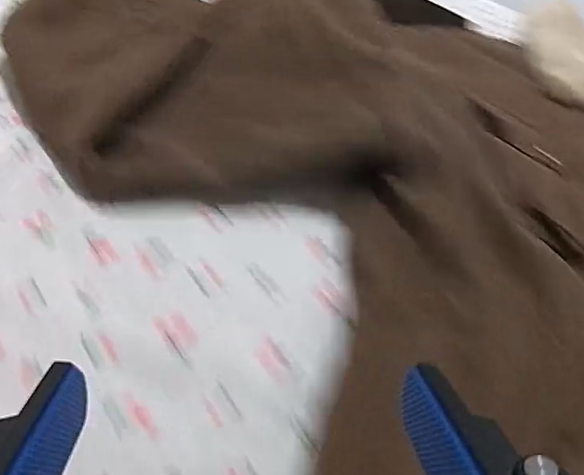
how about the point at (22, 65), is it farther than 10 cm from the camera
Yes.
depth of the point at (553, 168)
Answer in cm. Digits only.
28
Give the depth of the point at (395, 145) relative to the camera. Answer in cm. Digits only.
26
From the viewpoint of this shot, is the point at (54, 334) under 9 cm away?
No.
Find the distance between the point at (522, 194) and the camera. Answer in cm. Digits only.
25
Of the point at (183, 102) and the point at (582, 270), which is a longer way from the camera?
point at (183, 102)
